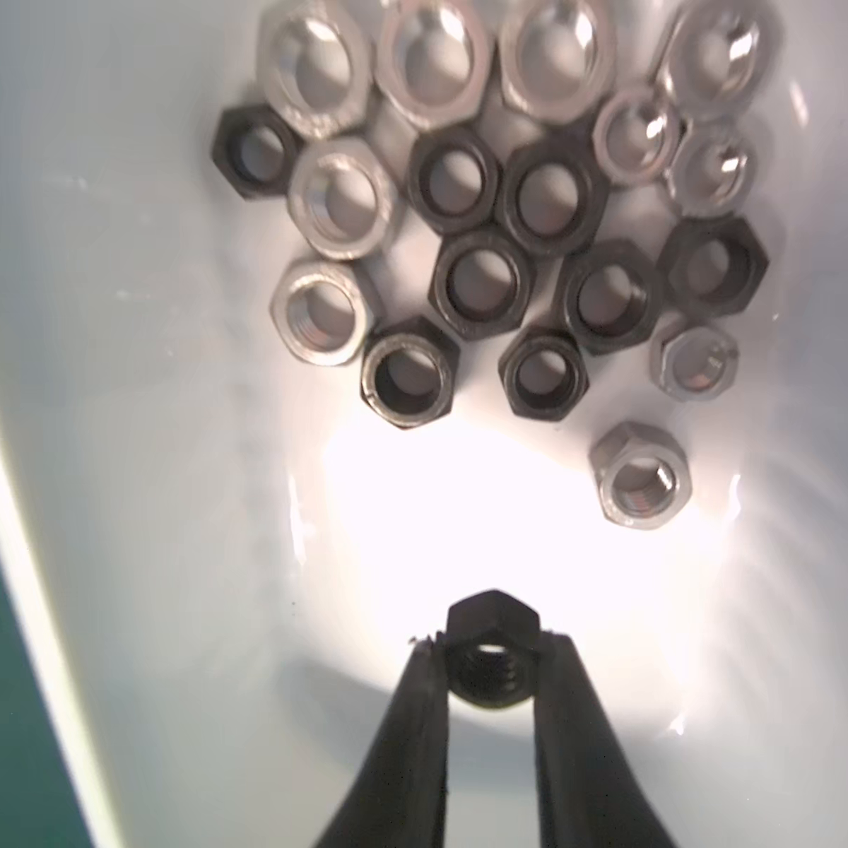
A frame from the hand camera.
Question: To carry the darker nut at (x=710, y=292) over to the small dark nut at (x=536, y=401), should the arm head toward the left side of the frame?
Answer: yes

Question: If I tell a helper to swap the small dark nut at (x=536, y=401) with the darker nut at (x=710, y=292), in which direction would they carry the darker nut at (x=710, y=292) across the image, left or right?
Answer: left

